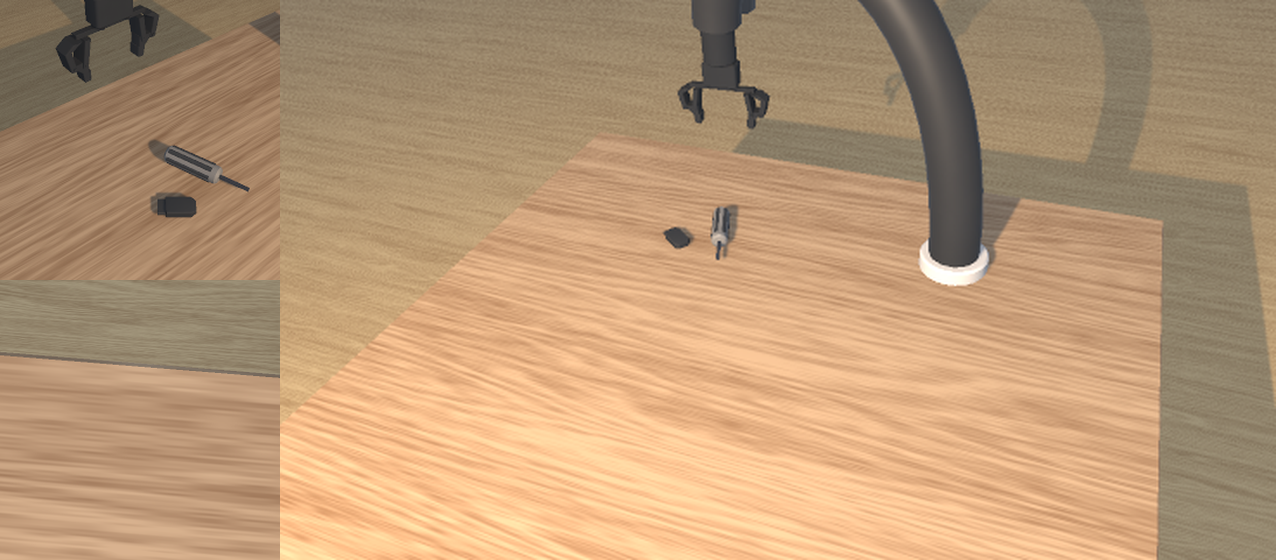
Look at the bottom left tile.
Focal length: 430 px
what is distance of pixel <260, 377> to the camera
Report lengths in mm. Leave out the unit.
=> 252
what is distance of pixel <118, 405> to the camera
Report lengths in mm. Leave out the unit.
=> 246
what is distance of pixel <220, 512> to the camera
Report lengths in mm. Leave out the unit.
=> 254
